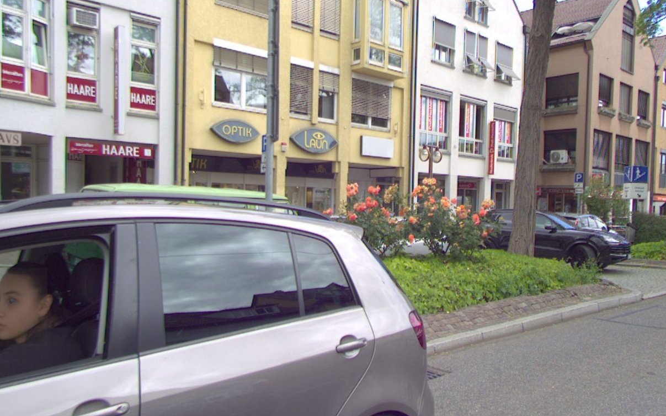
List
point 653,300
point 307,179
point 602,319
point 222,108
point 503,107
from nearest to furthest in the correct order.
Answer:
point 602,319
point 653,300
point 222,108
point 307,179
point 503,107

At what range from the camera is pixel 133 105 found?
1720 centimetres

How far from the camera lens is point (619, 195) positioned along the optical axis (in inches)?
1148

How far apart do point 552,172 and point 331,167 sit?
59.1ft

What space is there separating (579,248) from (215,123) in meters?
12.1

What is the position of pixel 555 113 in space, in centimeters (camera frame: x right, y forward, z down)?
(1411, 3467, -575)

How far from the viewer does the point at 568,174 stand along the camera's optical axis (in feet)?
110

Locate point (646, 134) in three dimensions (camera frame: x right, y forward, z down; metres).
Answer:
(21.82, 38.02, -4.91)

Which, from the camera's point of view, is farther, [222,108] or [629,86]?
[629,86]

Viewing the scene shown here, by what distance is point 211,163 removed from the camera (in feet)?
70.5

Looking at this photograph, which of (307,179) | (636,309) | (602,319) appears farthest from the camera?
(307,179)

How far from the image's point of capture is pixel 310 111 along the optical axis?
21699 mm

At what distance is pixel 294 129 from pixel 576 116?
2040 cm

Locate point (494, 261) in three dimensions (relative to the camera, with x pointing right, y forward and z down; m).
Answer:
(2.78, 9.36, 0.89)

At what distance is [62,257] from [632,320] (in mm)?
8116

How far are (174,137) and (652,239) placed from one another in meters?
17.4

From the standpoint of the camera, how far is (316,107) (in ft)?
71.3

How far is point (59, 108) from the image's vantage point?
15.6m

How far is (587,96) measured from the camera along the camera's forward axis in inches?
1289

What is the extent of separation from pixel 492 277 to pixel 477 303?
3.16 ft

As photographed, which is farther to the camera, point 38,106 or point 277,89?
point 38,106

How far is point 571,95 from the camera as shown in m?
33.8
